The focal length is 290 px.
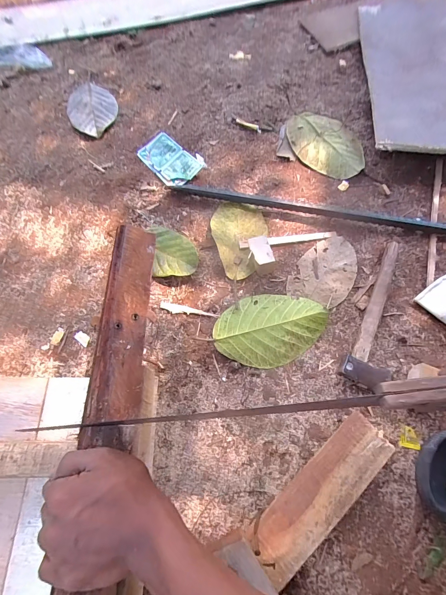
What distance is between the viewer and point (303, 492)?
0.367m

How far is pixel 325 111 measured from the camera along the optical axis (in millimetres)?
697

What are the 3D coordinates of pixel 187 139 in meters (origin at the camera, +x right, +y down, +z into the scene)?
(-0.081, -0.361, 0.667)

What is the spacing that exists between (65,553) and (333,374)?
38.0 cm

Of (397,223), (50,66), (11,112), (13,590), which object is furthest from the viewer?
(50,66)

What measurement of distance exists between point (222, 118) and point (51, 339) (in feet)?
2.010

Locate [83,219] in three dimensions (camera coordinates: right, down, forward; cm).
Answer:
(-27.8, -15.6, 58.3)

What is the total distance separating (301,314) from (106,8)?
1.031 metres

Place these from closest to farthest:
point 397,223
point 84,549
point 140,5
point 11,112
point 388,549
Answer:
point 84,549 → point 388,549 → point 397,223 → point 11,112 → point 140,5

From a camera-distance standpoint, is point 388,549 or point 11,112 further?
point 11,112

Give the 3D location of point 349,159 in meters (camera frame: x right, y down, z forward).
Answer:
(0.267, -0.291, 0.616)

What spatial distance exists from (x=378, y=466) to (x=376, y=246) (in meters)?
0.366

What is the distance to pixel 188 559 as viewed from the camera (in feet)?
0.738

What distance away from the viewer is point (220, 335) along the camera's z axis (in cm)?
47.4

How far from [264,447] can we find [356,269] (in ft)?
1.104

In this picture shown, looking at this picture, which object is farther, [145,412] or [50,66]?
[50,66]

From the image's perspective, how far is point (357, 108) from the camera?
27.14 inches

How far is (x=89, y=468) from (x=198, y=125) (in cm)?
69.7

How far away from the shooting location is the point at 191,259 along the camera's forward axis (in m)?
0.524

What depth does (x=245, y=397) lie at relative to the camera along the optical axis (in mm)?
449

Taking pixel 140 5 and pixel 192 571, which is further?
pixel 140 5

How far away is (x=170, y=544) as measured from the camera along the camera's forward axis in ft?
0.766

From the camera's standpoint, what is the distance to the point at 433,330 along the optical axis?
476mm
